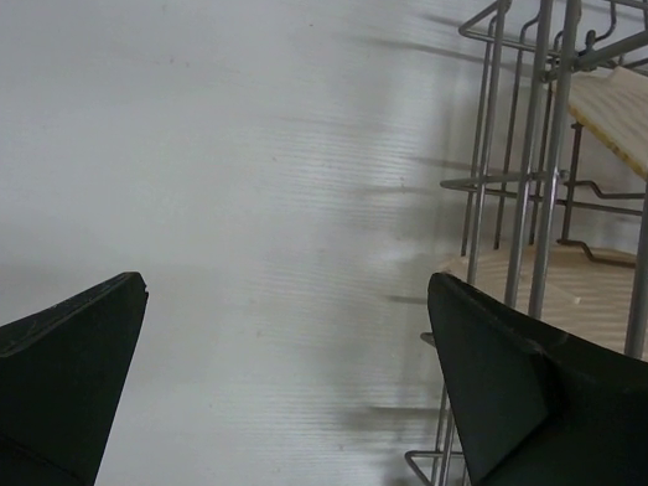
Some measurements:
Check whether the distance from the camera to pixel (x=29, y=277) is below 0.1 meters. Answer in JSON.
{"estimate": false}
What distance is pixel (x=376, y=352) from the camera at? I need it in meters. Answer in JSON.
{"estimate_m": 0.379}
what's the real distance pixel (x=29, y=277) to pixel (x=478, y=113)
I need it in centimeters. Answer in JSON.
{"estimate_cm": 34.9}
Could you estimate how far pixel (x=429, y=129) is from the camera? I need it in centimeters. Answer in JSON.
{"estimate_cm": 37.6}
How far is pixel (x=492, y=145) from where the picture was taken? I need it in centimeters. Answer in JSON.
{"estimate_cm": 38.8}
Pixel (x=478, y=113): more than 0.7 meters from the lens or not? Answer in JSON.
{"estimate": false}
